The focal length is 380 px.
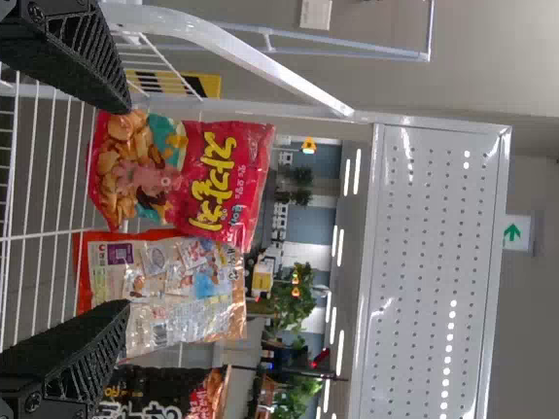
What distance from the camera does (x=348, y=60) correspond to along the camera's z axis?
1527 millimetres

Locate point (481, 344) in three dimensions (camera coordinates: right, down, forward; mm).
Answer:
(287, 192, 539)

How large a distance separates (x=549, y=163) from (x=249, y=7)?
197.0cm

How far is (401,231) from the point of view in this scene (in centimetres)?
53.2

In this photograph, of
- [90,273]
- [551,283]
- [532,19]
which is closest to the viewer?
[90,273]

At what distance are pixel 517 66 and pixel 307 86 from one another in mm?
1453

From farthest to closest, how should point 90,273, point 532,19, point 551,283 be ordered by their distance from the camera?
point 551,283 → point 532,19 → point 90,273

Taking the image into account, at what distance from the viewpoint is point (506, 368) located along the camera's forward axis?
2405 millimetres

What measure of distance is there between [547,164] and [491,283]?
2.201 metres

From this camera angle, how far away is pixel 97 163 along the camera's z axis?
0.451 meters

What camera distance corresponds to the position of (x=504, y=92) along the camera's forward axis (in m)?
1.489

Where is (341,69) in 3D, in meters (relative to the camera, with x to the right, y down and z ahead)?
(0.251, -0.565, 1.531)

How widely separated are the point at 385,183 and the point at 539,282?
235.7 cm

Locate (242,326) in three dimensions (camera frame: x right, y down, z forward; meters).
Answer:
(-0.054, 0.169, 0.556)

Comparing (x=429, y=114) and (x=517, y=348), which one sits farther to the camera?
(x=517, y=348)

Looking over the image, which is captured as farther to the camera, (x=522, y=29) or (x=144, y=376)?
(x=522, y=29)

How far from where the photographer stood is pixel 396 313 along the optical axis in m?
0.534

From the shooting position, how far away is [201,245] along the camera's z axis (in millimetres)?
508

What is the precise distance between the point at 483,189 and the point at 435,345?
232mm

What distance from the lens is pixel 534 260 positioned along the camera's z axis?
237.0 centimetres

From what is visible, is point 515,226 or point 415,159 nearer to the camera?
point 415,159

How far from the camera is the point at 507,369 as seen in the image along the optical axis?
2399 mm

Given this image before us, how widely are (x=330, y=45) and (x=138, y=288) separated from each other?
4.429 ft
